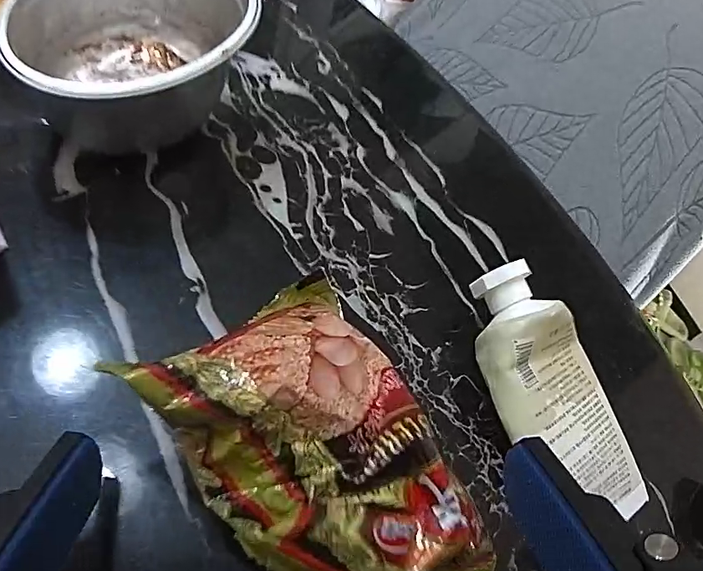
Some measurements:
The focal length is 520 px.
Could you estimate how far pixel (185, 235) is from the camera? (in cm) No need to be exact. 17
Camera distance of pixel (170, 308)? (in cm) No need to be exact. 15
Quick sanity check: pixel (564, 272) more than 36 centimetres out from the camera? Nope.
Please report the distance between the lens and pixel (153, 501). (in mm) 119
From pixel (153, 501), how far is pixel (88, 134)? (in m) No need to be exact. 0.12
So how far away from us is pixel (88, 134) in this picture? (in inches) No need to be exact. 6
